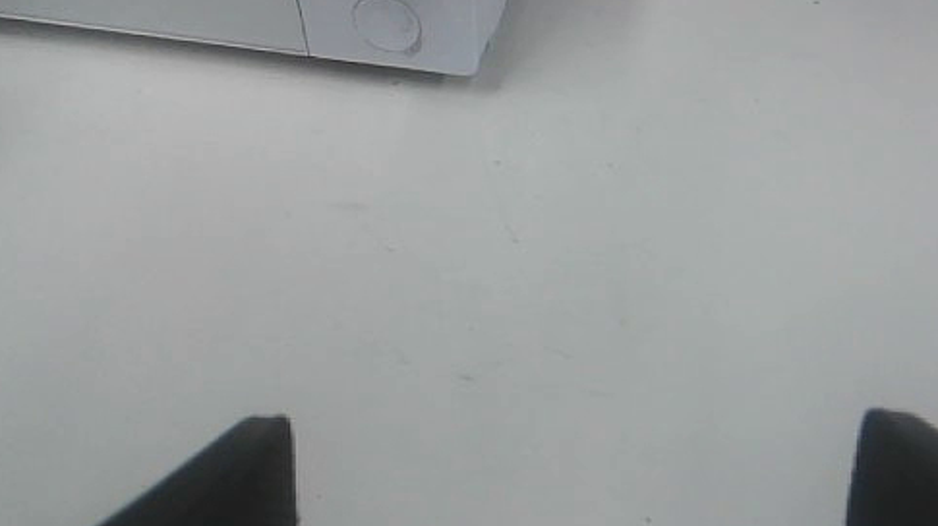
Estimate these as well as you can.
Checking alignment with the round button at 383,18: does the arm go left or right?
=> I'd say left.
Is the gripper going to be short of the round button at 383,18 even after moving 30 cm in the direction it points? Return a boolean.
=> True
